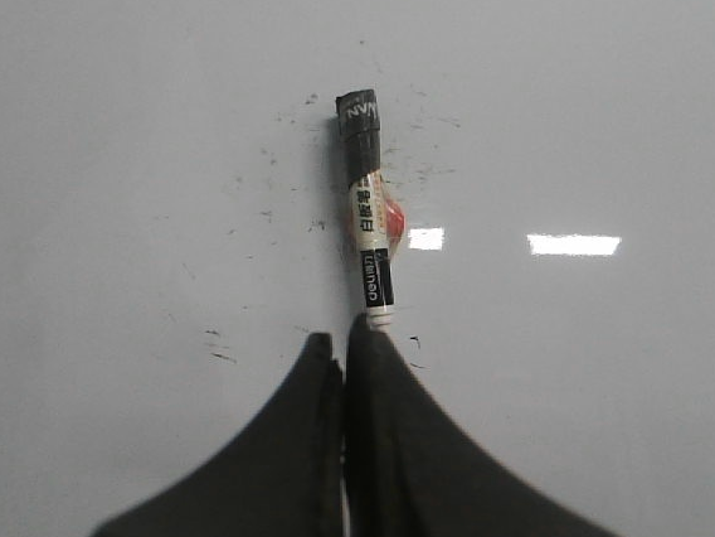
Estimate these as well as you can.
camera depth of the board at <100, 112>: 33.0 centimetres
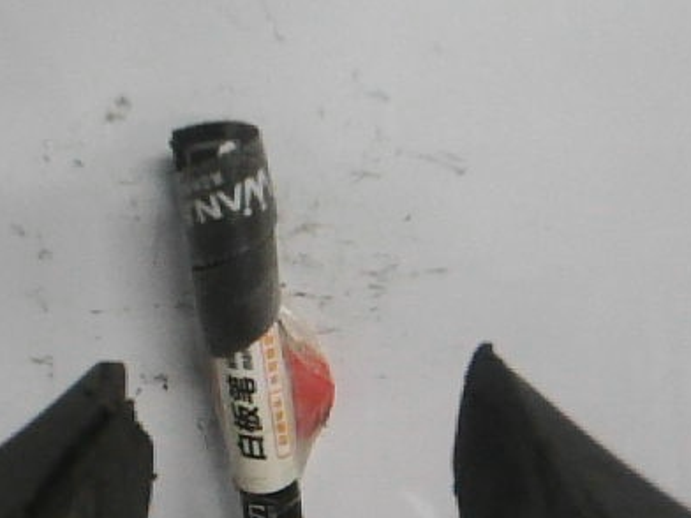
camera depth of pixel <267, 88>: 19.3 centimetres
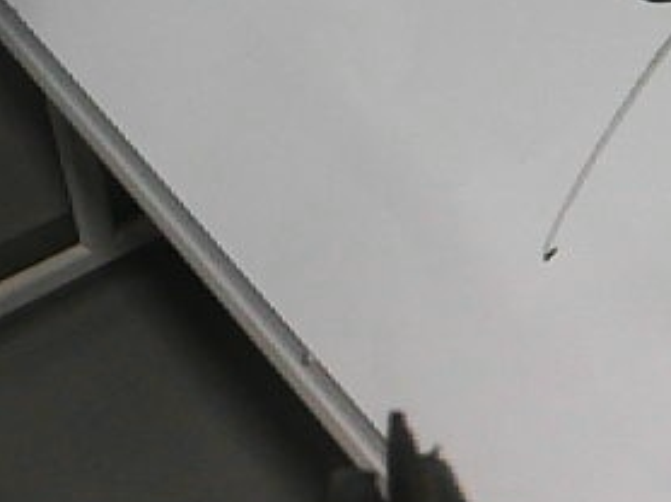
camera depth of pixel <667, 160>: 37.1 centimetres
